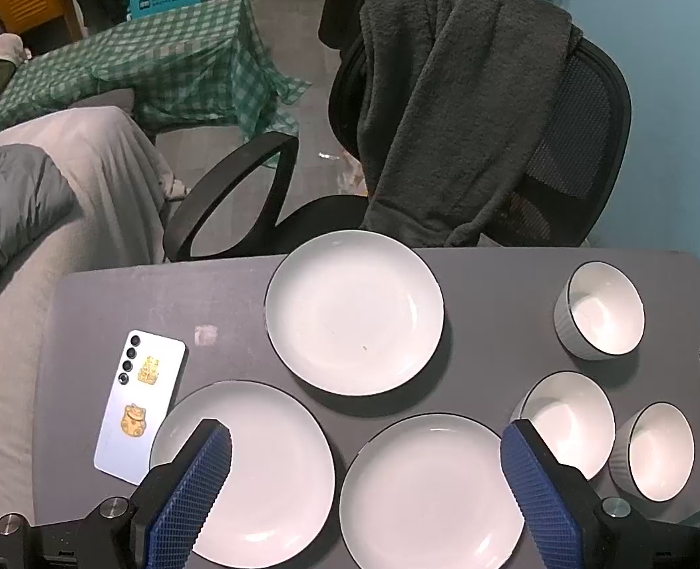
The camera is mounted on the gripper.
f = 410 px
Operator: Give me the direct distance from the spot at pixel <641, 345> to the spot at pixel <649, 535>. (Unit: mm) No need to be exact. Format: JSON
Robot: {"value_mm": 463}
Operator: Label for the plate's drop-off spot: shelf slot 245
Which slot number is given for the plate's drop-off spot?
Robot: Slot 245
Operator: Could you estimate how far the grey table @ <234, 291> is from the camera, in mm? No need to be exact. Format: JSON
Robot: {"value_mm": 419}
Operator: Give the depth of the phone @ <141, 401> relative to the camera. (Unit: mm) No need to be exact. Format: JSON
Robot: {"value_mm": 358}
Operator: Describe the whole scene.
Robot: White plates and bowls with dark rims sit on a grey table, along with a pale phone that has gold stickers on its back. Behind the table is a black mesh office chair with a dark grey towel draped over it, and a green checked cloth covers something in the background. The two blue-padded fingers of a gripper reach in from the bottom of the picture.
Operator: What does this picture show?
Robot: It shows a gripper over a grey table set with white plates, bowls and a phone, with a black office chair behind it.
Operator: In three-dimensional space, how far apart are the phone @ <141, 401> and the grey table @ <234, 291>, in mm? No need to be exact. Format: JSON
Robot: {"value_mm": 150}
